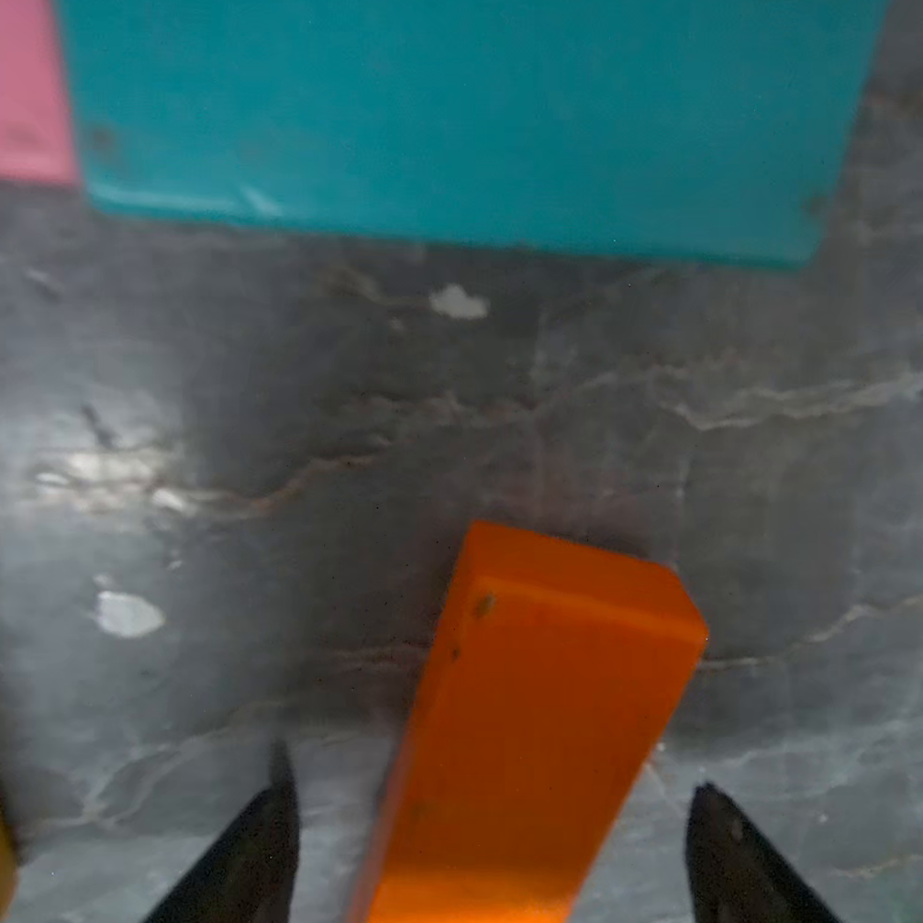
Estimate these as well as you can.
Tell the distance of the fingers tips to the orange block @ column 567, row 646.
~3.9 centimeters

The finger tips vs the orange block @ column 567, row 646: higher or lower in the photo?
lower

